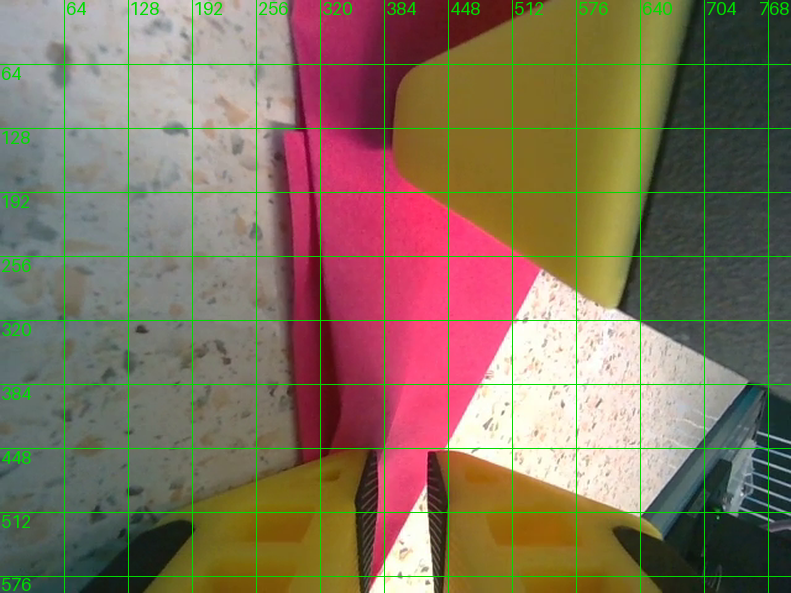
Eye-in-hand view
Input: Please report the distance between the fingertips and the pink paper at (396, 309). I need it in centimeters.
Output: 3 cm
